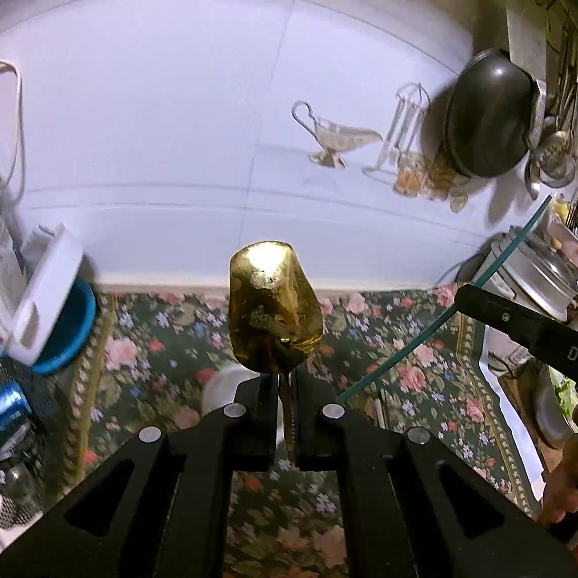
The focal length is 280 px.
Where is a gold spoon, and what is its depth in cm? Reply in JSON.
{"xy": [274, 309], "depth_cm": 8.6}
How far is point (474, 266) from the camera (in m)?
0.544
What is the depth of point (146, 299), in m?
0.404
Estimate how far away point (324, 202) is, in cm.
38.2
